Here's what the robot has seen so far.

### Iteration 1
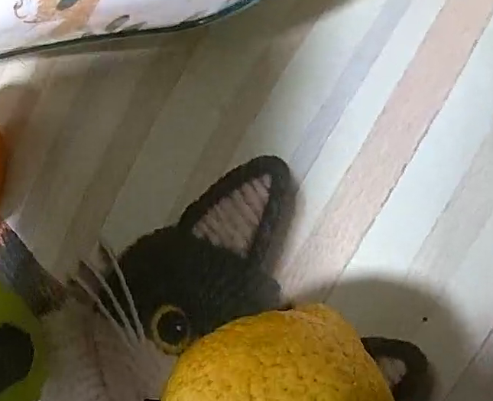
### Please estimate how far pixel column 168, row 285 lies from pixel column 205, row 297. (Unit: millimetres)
14 mm

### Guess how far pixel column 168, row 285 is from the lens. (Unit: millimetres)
151 mm

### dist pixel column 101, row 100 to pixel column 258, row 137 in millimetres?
68 mm

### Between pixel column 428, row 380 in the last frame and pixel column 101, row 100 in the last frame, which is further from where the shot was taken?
pixel column 101, row 100 in the last frame


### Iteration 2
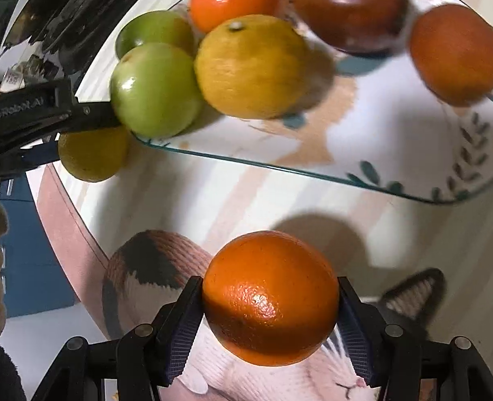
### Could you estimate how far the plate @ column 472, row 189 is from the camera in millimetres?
77 mm

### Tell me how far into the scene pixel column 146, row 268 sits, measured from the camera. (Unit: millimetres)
179 mm

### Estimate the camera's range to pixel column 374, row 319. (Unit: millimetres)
72 mm

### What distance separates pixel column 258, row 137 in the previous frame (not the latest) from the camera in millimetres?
145 mm

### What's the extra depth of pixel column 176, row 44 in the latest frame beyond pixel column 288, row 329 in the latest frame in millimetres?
59 mm


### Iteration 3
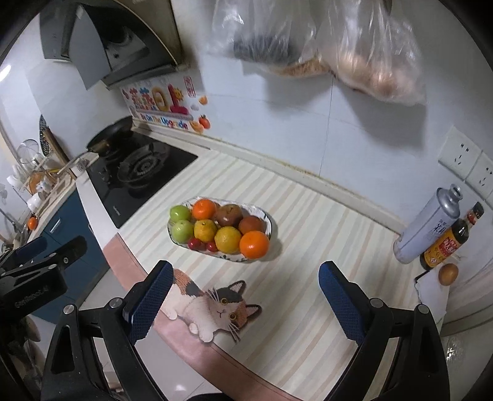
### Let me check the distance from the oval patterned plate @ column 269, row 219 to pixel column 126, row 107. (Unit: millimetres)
1232 mm

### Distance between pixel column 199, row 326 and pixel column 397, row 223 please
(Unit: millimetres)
556 mm

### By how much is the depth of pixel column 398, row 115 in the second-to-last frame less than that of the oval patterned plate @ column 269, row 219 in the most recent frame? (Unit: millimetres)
348 mm

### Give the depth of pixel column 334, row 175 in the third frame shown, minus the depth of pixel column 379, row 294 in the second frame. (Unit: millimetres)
348 mm

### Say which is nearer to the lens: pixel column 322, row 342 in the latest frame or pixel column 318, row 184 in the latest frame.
pixel column 322, row 342 in the latest frame

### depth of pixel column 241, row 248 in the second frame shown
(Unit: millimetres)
94 mm

